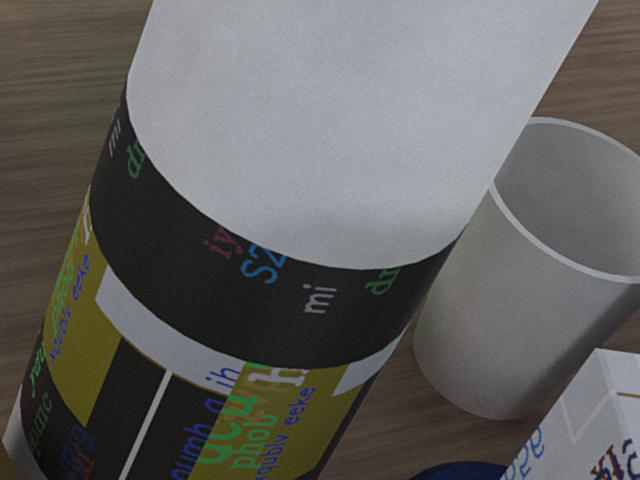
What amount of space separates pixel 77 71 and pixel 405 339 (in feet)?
0.543

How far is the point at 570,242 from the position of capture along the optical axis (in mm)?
552

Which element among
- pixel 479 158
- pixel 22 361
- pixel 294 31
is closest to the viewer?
pixel 294 31

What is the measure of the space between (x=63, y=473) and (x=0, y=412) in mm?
74

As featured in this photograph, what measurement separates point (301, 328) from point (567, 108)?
1.228ft

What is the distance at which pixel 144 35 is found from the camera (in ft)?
1.127

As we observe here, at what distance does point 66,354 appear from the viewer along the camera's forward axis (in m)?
0.388

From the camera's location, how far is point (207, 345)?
355mm

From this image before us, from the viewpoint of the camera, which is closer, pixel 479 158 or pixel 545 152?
pixel 479 158

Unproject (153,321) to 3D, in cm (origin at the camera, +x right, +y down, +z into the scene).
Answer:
(-3.9, 1.9, 35.7)

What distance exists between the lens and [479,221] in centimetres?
49.6

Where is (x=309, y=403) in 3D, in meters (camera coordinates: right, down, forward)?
(-0.003, 0.040, 0.373)

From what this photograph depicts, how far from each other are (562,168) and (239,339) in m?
0.219

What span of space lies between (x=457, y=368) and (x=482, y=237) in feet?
0.187

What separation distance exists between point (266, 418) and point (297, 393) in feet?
0.036

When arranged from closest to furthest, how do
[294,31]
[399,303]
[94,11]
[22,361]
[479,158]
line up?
[294,31]
[479,158]
[399,303]
[22,361]
[94,11]

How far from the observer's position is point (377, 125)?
12.08 inches

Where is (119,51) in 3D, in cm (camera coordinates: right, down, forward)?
(-8.0, -7.5, 61.3)

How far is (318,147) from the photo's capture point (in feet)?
1.023

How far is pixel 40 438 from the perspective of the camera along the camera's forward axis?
16.12 inches

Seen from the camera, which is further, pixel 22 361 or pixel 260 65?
pixel 22 361

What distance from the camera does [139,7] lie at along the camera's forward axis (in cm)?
63.7

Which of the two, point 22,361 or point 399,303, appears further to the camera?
point 22,361
